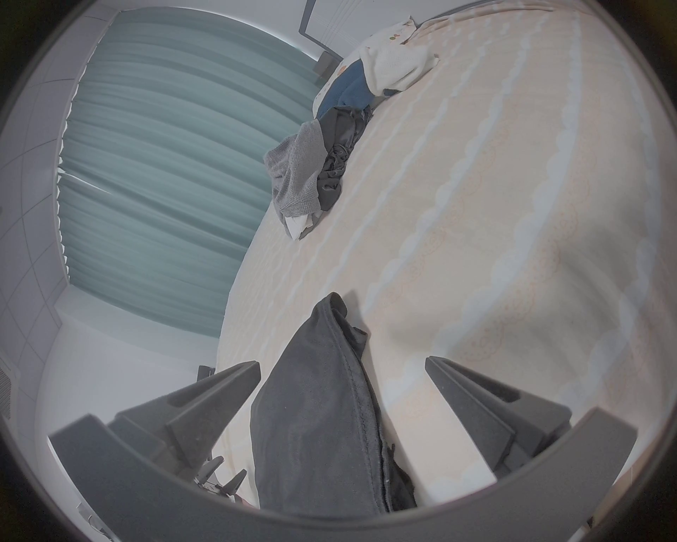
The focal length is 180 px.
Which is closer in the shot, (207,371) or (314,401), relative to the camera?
(314,401)

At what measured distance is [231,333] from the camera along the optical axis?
2.506ft

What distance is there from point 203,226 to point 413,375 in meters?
1.87

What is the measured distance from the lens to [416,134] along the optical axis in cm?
18.9

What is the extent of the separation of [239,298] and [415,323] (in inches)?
36.27

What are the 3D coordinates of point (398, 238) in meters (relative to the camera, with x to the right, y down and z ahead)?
(0.057, -0.031, 0.166)

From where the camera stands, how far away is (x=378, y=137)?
26.4 cm

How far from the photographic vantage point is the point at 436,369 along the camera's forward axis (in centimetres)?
7.8

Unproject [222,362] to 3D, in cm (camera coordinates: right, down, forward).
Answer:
(-60.6, 47.4, 80.3)

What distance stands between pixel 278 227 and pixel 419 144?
537 mm

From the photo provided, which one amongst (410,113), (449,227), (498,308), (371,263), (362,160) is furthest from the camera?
(362,160)

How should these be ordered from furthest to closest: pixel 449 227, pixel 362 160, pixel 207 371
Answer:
pixel 207 371
pixel 362 160
pixel 449 227

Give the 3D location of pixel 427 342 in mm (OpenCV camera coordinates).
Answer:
(61, 48, 112)

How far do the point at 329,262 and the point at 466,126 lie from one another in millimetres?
232

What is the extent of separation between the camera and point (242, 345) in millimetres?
527

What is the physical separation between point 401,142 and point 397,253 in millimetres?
169

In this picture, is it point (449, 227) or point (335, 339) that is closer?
point (449, 227)

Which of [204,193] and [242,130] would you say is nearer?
[242,130]

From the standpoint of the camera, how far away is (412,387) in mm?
108

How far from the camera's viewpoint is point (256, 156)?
1218 mm

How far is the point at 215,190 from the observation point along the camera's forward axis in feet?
4.14

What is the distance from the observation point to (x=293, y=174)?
0.28 metres

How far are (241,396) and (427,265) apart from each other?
146 mm
